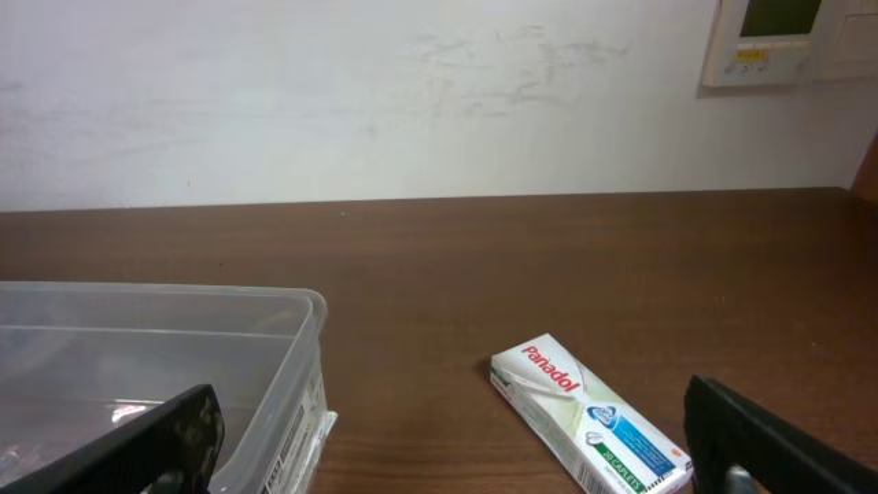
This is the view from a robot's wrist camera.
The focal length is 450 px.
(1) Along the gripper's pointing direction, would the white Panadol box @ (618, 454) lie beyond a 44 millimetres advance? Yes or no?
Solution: yes
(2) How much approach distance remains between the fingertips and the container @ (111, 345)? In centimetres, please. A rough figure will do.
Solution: about 16 centimetres
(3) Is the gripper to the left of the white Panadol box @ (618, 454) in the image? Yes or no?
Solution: yes
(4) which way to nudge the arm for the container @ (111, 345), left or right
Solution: left
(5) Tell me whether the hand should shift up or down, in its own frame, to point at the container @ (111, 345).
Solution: down
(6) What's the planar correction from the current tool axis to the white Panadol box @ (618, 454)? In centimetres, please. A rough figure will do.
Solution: right 10 centimetres, down 13 centimetres
